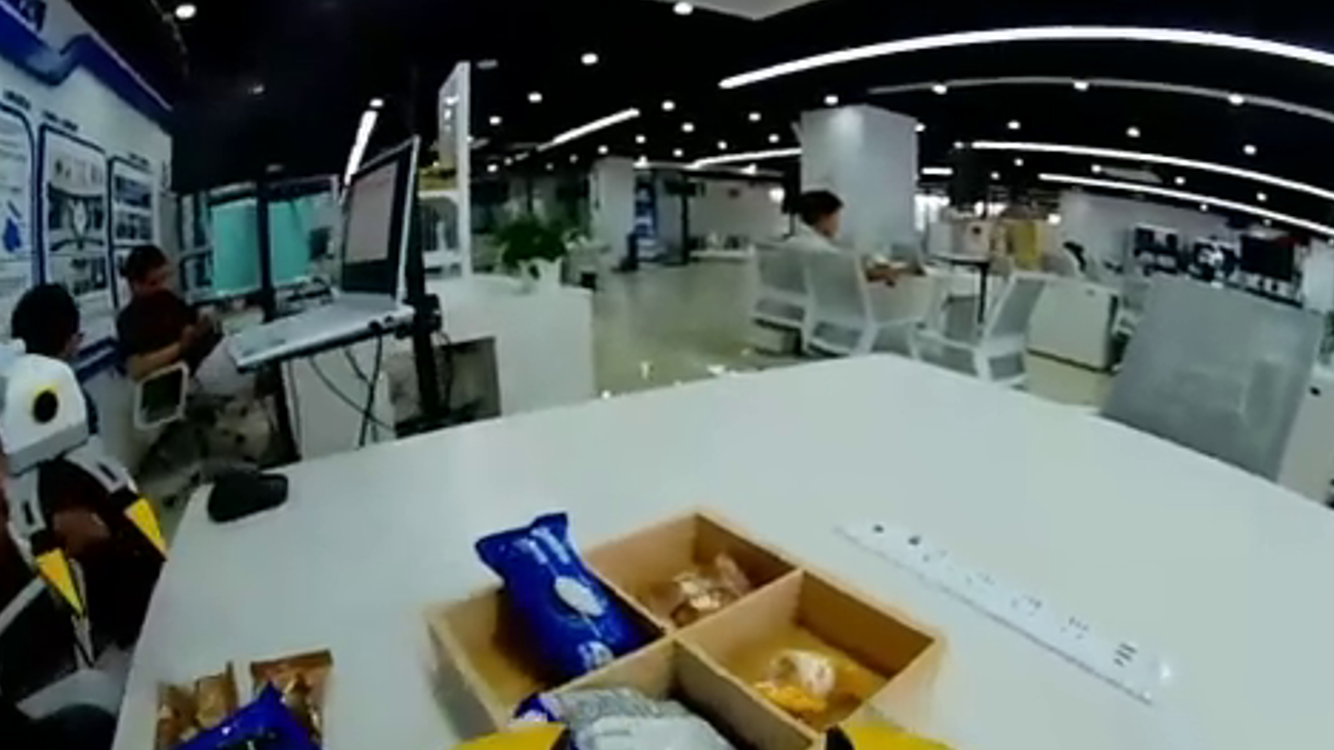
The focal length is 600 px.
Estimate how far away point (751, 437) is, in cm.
69.3
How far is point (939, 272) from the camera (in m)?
3.37
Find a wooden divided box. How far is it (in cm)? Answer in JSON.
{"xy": [711, 663], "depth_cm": 27.3}
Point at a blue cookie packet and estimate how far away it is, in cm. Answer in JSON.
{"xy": [577, 620], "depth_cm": 29.5}
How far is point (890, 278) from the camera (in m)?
3.17
